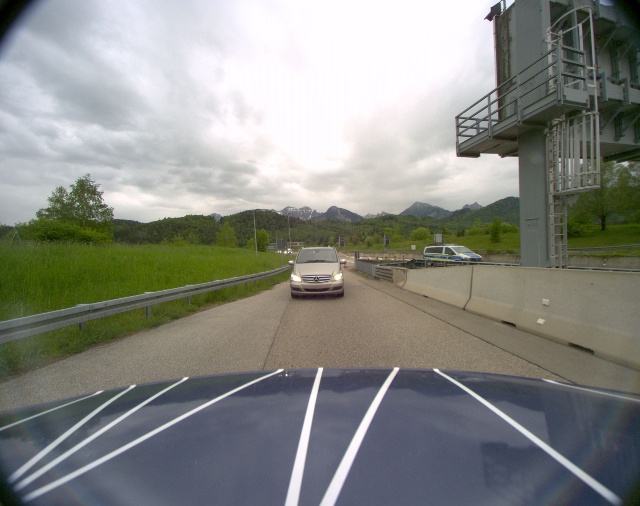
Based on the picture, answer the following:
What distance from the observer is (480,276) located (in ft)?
17.6

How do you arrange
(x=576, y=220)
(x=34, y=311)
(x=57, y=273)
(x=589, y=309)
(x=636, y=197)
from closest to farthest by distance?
1. (x=589, y=309)
2. (x=34, y=311)
3. (x=57, y=273)
4. (x=636, y=197)
5. (x=576, y=220)

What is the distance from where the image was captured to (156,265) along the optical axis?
33.7 ft

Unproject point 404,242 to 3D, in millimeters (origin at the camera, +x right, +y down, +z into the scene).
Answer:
(28992, -4602, 78651)

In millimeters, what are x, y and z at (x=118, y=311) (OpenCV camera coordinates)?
(-4079, 1120, 4515)

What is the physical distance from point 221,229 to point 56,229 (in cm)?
4711

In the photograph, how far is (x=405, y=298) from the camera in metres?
7.98

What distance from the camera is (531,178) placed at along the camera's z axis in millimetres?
6438

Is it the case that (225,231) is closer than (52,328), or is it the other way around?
(52,328)

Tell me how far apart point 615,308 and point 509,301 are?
1.57 metres

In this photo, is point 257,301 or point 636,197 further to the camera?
point 636,197

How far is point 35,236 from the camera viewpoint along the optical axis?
544 inches

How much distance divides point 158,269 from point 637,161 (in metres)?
20.8

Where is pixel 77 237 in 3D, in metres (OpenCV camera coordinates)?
(-17.93, -1.31, 16.52)

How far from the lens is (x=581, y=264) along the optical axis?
15.9 m

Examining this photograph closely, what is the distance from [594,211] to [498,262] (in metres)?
29.8

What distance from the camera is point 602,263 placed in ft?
49.1

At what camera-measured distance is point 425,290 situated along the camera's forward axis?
768 cm

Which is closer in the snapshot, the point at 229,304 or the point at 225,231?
the point at 229,304

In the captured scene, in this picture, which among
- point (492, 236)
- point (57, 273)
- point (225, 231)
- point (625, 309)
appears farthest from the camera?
point (225, 231)

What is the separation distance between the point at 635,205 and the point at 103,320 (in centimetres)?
5180

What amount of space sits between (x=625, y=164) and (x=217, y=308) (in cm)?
1727

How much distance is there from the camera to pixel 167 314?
6.20m
